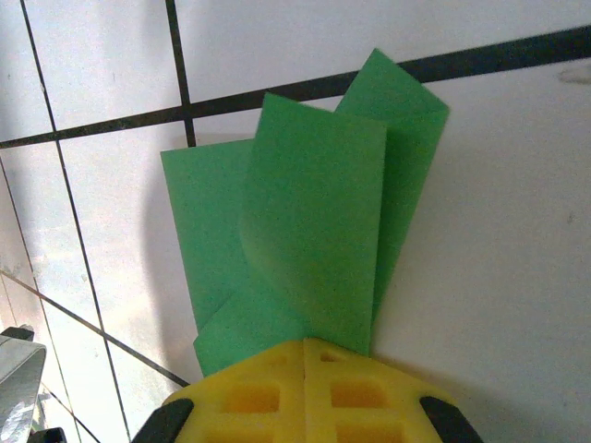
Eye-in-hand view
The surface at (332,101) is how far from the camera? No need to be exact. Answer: 7cm.
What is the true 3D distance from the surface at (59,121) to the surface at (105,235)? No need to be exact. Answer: 5cm.
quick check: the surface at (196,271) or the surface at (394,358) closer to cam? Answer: The surface at (394,358).
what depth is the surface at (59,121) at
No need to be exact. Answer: 16cm.
